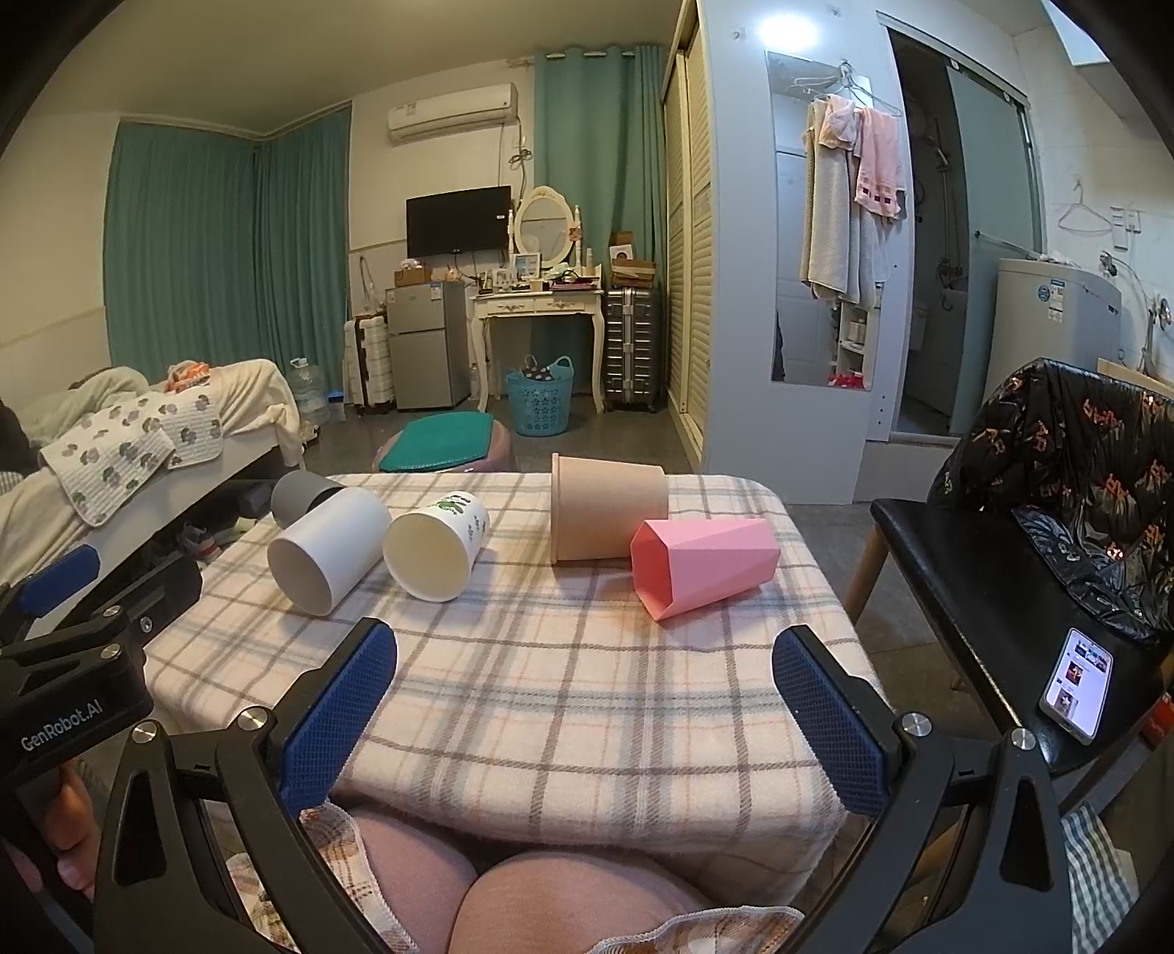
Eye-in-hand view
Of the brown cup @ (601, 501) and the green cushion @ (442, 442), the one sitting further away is the green cushion.
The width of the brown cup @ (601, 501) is 8.7 cm.
